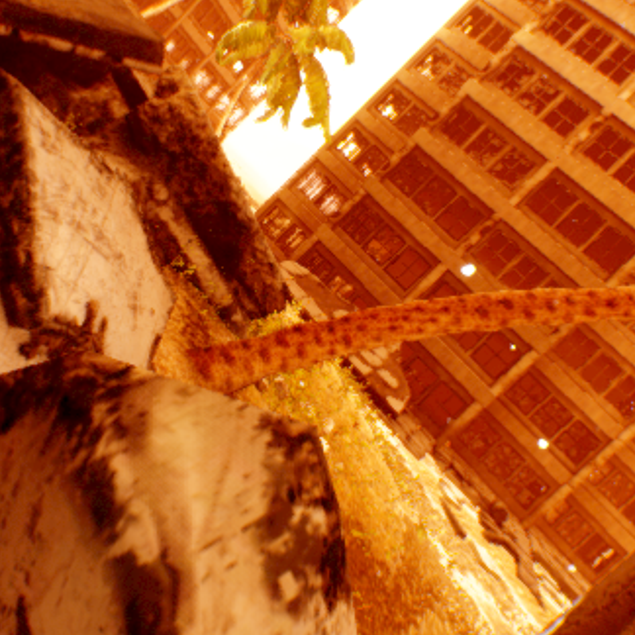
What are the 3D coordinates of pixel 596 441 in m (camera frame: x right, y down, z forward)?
(13.04, 5.70, 31.59)

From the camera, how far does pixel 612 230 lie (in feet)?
84.5

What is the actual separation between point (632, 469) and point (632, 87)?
62.0 feet

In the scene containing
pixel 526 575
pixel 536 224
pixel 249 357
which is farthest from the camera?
pixel 536 224

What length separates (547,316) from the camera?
6111 mm

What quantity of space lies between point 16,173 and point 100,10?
404cm

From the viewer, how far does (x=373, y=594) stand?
1205 cm

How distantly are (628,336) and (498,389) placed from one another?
8.18 metres

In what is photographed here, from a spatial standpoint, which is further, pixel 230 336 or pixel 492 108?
pixel 492 108

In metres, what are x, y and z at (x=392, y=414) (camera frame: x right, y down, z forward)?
(2.52, 3.27, 22.53)

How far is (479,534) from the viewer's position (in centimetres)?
2066

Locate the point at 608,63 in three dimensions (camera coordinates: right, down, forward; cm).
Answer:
(1339, -1190, 2939)

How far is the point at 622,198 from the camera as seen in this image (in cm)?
2547

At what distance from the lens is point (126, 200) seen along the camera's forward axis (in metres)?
3.49

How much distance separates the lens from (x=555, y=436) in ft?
98.9

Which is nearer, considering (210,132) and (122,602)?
(122,602)

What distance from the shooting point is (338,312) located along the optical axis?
2479 centimetres

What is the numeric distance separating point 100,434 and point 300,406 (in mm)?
9627

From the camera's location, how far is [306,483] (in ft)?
5.83

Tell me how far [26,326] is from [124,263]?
798mm

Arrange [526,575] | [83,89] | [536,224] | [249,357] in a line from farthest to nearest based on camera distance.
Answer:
[536,224] → [526,575] → [83,89] → [249,357]

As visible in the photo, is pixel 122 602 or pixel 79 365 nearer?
pixel 122 602

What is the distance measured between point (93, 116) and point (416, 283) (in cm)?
2067
